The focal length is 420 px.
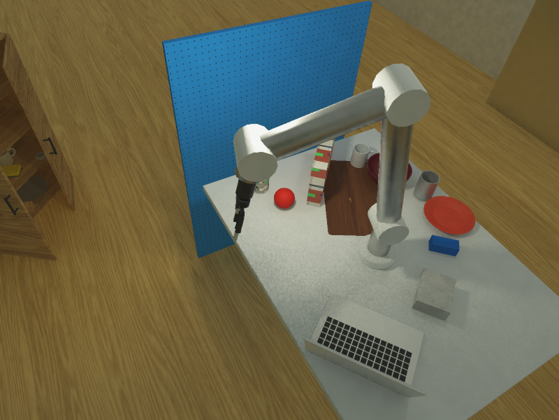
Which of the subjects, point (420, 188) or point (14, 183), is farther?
point (14, 183)

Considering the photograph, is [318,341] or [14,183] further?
[14,183]

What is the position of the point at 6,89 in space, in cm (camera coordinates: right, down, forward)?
(-135.5, -59.5, 206.3)

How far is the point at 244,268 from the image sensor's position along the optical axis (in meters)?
2.281

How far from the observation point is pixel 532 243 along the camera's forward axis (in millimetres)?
2502

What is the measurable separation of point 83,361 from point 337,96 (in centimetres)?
170.0

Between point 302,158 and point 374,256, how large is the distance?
0.570 meters

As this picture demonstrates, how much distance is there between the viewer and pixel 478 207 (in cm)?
267.9

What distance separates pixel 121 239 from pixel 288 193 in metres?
1.272

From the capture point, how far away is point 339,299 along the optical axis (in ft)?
4.326

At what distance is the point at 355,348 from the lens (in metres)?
1.212

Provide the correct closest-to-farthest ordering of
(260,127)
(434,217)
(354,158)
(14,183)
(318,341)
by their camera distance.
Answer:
(260,127) → (318,341) → (434,217) → (354,158) → (14,183)

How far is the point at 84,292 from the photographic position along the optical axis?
6.997 feet

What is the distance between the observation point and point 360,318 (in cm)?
127.7

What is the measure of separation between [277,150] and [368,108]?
0.233 metres

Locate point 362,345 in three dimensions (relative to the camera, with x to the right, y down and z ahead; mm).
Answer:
(243, 397, 1220)

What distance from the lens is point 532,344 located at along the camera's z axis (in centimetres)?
126.4

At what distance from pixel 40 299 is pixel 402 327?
178.4 centimetres

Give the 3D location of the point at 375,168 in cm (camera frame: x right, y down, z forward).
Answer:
(40.0, -17.3, 173.2)

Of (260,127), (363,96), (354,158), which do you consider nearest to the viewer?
(363,96)

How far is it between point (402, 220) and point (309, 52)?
0.839 metres

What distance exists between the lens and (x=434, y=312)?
129.1cm

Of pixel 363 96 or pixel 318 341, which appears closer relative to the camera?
pixel 363 96
